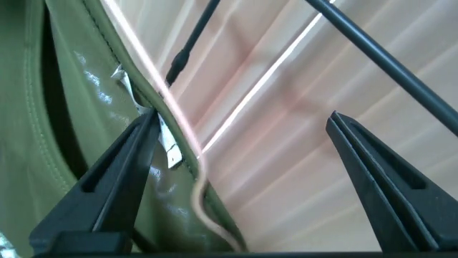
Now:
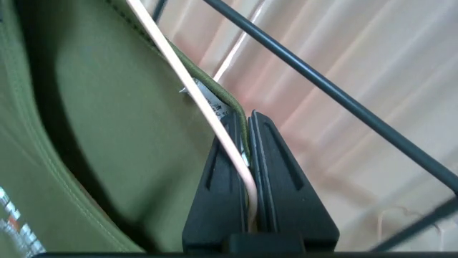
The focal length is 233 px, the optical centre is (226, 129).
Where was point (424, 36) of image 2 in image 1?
out of view
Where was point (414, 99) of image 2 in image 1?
out of view
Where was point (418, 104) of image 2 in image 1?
out of view
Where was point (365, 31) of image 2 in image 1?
out of view
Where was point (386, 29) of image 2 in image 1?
out of view
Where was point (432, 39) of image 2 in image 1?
out of view
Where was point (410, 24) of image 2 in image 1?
out of view
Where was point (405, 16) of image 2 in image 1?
out of view
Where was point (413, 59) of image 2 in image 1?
out of view
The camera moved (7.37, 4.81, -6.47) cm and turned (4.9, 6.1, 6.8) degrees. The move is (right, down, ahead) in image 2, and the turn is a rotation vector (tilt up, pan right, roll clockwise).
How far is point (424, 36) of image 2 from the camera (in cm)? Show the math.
Same point in image 1: out of view, so can't triangulate
Depth by eye ≈ 43.2 cm
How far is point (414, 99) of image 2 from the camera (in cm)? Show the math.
Same point in image 1: out of view, so can't triangulate
Depth by eye ≈ 47.5 cm
